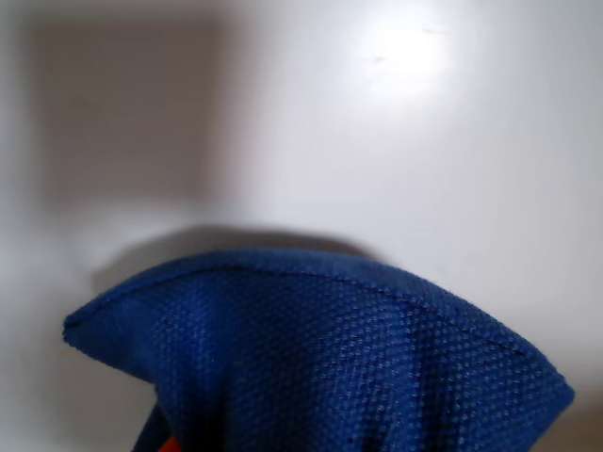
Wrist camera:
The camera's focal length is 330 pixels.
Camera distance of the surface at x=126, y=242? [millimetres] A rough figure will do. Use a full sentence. Looking through the camera, the surface at x=126, y=242 is about 112 mm away.
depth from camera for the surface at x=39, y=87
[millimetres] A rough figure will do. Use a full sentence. From the lens, the surface at x=39, y=87 is about 90 mm away.
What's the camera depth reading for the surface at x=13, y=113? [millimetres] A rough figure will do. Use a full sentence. In camera coordinates, the surface at x=13, y=113 has a depth of 91 mm.
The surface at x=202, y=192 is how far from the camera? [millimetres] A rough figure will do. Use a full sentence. Seen from the camera, the surface at x=202, y=192 lies at a depth of 109 mm.
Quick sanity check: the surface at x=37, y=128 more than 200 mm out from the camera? No.
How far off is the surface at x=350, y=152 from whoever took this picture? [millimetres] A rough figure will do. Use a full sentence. The surface at x=350, y=152 is at a depth of 108 mm.
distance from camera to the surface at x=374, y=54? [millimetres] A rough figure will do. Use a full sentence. The surface at x=374, y=54 has a depth from the camera of 97 mm.
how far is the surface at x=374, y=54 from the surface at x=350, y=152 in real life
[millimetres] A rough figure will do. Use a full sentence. The 3D distance between the surface at x=350, y=152 and the surface at x=374, y=54 comes to 29 mm.
